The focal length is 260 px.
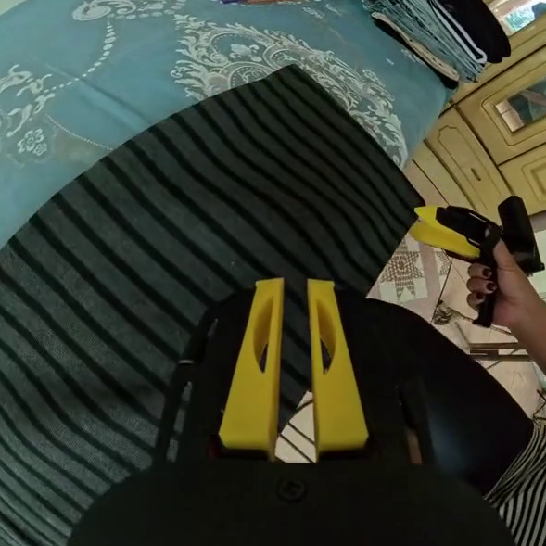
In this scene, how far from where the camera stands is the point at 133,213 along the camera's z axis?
34.1 cm

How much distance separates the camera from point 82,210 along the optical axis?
308 mm

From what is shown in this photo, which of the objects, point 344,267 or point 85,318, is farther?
point 344,267

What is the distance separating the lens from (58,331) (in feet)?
0.84

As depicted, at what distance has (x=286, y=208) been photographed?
16.93 inches

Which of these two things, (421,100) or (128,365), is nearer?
(128,365)

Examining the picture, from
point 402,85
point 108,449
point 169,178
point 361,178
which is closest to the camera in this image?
point 108,449

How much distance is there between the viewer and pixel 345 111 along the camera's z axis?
0.52 m

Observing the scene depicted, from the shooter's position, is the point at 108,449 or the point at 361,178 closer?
the point at 108,449

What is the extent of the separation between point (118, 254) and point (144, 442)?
24.7cm

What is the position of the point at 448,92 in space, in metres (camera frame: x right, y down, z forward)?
(0.883, -0.969, 0.985)

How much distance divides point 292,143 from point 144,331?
1.357ft

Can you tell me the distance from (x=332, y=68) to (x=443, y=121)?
1.58 m

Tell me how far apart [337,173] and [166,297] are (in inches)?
15.27

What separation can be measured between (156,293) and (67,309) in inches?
4.76

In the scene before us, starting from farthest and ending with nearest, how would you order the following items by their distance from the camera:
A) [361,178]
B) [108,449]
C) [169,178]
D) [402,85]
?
[402,85] → [361,178] → [169,178] → [108,449]

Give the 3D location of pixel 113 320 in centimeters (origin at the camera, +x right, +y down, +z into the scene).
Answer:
(-20.1, 5.5, 29.1)

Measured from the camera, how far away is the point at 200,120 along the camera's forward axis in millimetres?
397

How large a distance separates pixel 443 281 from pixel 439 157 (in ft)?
3.51

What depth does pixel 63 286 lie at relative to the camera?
27.1 centimetres

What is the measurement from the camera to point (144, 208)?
348mm

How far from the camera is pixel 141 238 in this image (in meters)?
0.34

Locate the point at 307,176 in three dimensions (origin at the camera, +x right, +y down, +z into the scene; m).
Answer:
(0.061, -0.178, 0.463)
